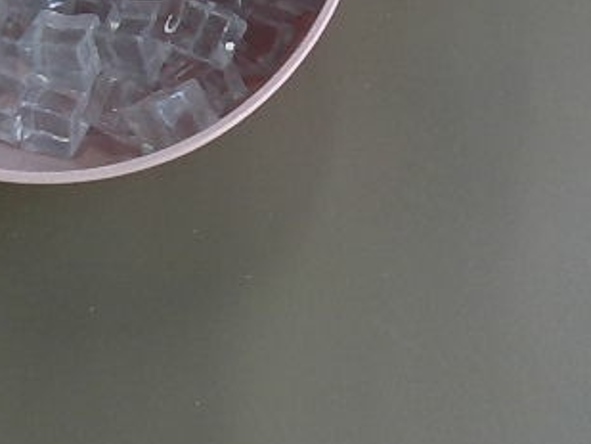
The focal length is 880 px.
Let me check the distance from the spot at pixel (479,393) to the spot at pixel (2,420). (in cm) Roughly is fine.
roughly 19 cm
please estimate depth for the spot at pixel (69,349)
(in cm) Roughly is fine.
roughly 37 cm
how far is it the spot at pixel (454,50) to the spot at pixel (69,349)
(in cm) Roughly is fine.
roughly 20 cm
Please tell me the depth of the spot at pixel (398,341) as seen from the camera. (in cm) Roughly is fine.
roughly 37 cm
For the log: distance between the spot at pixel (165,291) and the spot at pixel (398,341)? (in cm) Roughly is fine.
roughly 10 cm
